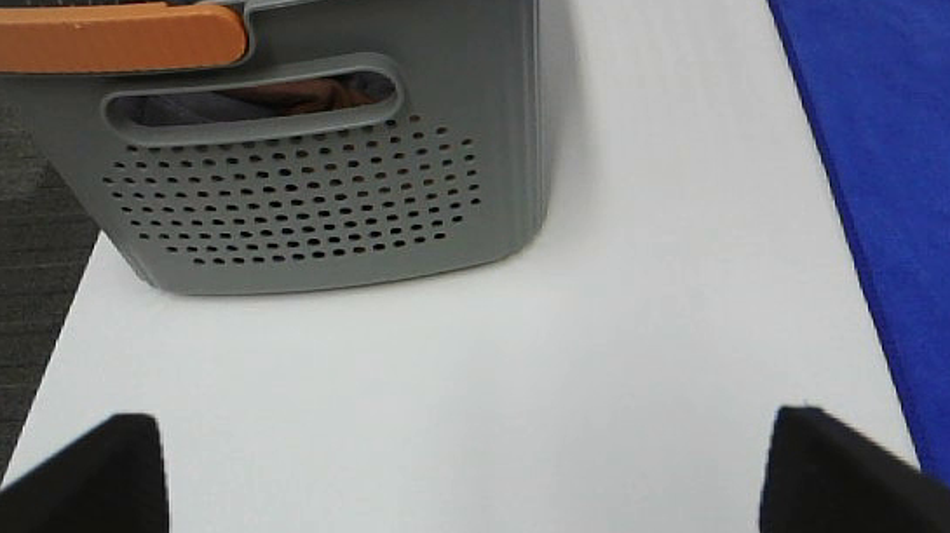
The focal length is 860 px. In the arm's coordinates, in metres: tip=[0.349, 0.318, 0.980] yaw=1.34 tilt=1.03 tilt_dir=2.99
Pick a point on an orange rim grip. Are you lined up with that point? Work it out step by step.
Orange rim grip: pixel (75, 32)
Going straight down, the gripper lands: below the picture
Error right in the picture ≈ -0.151 m
Error up in the picture ≈ 0.208 m
Picture right, in the arm's axes = (cos(yaw), sin(yaw)) = (cos(1.34), sin(1.34)) = (0.229, 0.973)
Picture up, in the arm's axes = (-sin(yaw), cos(yaw)) = (-0.973, 0.229)
Move = error right × picture right + error up × picture up = -0.151 × (0.229, 0.973) + 0.208 × (-0.973, 0.229) = (-0.237, -0.099) m
Goal = tip + move = (0.349, 0.318) + (-0.237, -0.099) = (0.112, 0.219) m
Distance to move = √((-0.237)² + (-0.099)²) = 0.257 m
Lined up (within 0.02 m)? 0.257 ≥ 0.02, so no
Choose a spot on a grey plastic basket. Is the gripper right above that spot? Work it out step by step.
Grey plastic basket: pixel (330, 162)
Going straight down, the gripper lands: below the picture
Error right in the picture ≈ -0.076 m
Error up in the picture ≈ 0.220 m
Picture right, in the arm's axes = (cos(yaw), sin(yaw)) = (cos(1.34), sin(1.34)) = (0.229, 0.973)
Picture up, in the arm's axes = (-sin(yaw), cos(yaw)) = (-0.973, 0.229)
Move = error right × picture right + error up × picture up = -0.076 × (0.229, 0.973) + 0.220 × (-0.973, 0.229) = (-0.231, -0.024) m
Goal = tip + move = (0.349, 0.318) + (-0.231, -0.024) = (0.118, 0.294) m
Distance to move = √((-0.231)² + (-0.024)²) = 0.232 m
Lined up (within 0.02 m)? 0.232 ≥ 0.02, so no
